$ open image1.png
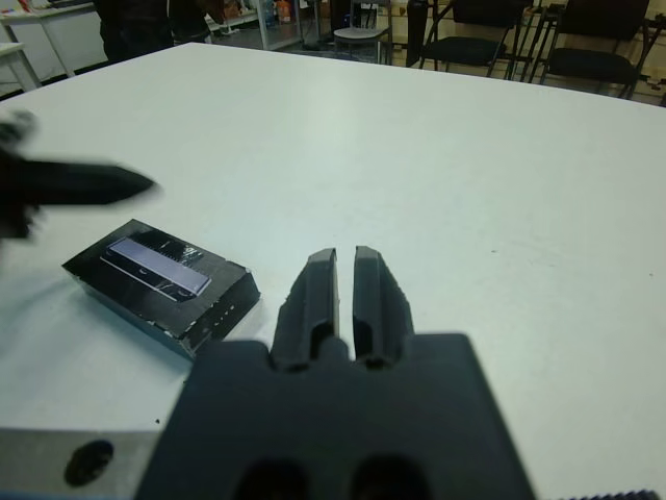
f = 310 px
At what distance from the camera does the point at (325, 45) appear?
3.198 meters
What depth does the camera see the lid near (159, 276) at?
0.183 meters
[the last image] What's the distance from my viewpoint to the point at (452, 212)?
0.258 meters
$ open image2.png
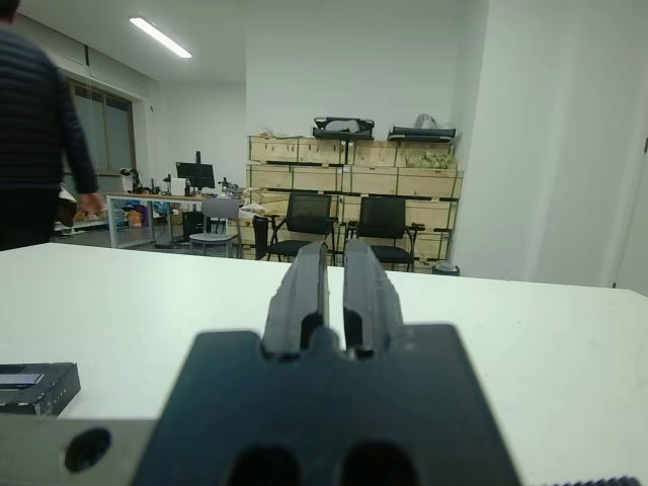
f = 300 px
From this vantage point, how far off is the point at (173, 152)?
5.174 meters
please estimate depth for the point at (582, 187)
2.138 meters
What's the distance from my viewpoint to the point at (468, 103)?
2.384 meters
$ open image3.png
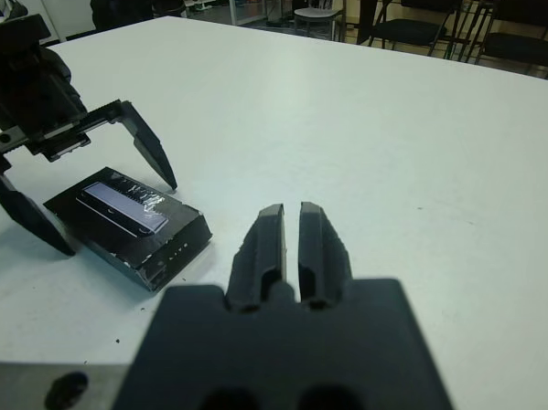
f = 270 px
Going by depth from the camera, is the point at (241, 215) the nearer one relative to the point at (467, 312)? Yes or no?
no
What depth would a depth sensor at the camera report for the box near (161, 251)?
0.172 meters
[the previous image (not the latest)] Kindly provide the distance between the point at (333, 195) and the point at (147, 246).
2.264 meters
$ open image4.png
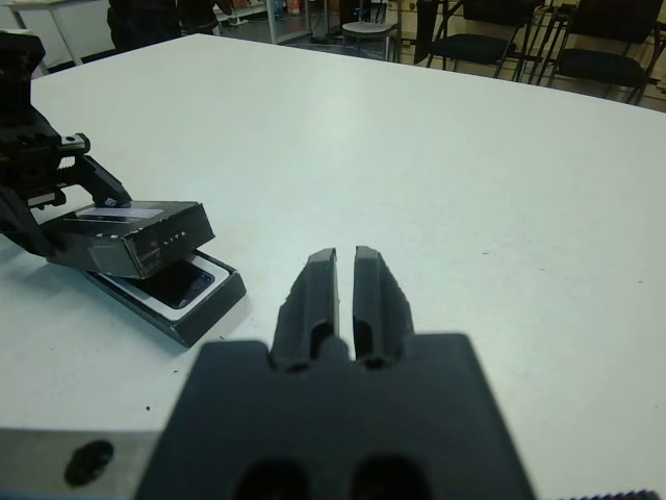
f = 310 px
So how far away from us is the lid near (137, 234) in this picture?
0.159 meters
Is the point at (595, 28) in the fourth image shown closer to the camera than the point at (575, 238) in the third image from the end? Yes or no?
yes
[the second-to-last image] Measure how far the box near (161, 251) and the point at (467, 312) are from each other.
0.191 meters
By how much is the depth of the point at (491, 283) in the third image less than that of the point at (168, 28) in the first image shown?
1.591 meters
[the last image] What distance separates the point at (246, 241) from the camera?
0.242 meters
